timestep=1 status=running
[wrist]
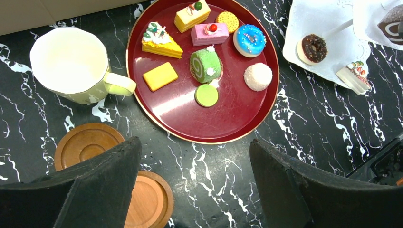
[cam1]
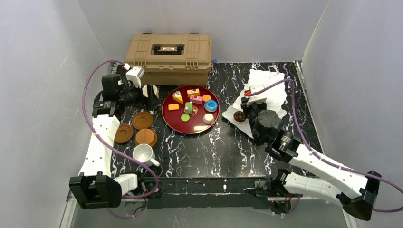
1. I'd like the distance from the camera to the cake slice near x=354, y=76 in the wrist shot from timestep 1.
Along the camera's viewing axis, the cake slice near x=354, y=76 in the wrist shot from timestep 1 is 18 inches out.
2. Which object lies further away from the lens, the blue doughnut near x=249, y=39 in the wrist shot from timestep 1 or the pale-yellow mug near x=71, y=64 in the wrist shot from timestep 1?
In terms of distance to the camera, between the blue doughnut near x=249, y=39 in the wrist shot from timestep 1 and the pale-yellow mug near x=71, y=64 in the wrist shot from timestep 1 the larger belongs to the blue doughnut.
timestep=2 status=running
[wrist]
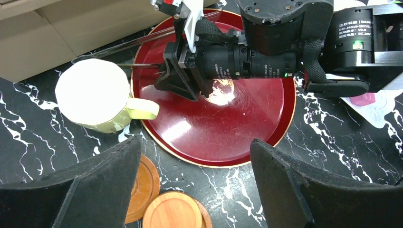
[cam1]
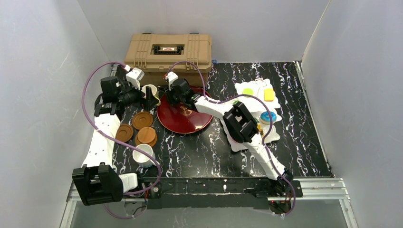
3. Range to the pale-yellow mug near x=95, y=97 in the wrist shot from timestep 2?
The camera is separated from the pale-yellow mug near x=95, y=97 in the wrist shot from timestep 2 by 9 inches.
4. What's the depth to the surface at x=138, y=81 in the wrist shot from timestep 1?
From the lens, the surface at x=138, y=81 in the wrist shot from timestep 1 is about 14 inches away.
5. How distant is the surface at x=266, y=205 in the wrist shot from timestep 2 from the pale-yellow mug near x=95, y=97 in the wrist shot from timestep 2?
Straight-line distance, the pale-yellow mug near x=95, y=97 in the wrist shot from timestep 2 to the surface at x=266, y=205 in the wrist shot from timestep 2: 8 inches.
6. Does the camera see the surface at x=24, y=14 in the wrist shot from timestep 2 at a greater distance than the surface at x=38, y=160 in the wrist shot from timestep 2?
No.
